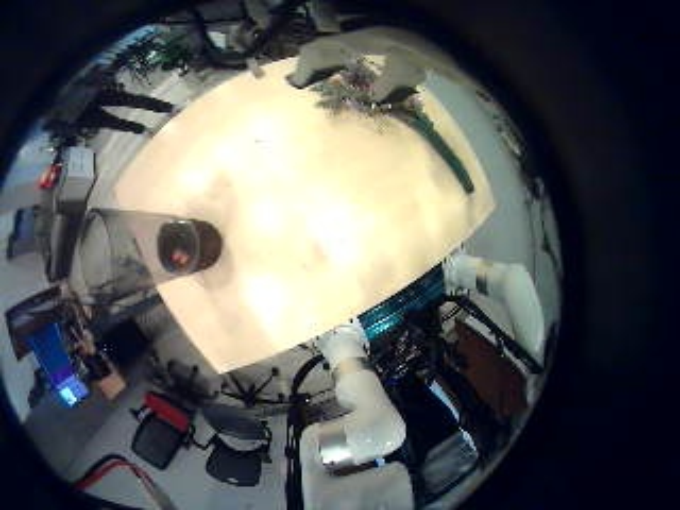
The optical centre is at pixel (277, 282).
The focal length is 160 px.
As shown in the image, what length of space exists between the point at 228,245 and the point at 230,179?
154 millimetres

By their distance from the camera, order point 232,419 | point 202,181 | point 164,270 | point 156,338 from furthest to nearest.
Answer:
point 156,338 → point 232,419 → point 202,181 → point 164,270

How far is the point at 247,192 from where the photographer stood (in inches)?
12.54

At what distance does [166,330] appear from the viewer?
1.386 metres

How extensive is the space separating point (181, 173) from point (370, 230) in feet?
1.578

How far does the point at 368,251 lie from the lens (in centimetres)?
32.1

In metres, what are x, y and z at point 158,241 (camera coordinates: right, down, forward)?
(-0.156, -0.055, 0.175)

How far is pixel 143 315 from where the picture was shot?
1383 mm

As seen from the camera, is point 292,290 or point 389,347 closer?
point 292,290

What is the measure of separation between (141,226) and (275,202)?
0.256 metres

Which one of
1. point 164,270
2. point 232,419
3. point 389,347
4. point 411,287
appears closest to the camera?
point 164,270

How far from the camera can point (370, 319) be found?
1.378ft

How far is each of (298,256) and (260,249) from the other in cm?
8.6

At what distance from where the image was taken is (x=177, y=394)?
1473 millimetres

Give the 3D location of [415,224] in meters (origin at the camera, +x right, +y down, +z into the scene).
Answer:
(0.330, -0.140, 0.288)

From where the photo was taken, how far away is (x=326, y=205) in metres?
0.308

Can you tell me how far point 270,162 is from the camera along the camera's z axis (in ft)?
0.971

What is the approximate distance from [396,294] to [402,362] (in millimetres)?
350

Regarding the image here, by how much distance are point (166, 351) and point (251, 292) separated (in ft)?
5.787

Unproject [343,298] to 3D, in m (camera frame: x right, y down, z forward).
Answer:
(0.154, 0.037, 0.354)

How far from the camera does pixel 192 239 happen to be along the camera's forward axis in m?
0.246

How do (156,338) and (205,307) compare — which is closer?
(205,307)

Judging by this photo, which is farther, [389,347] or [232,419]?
[232,419]
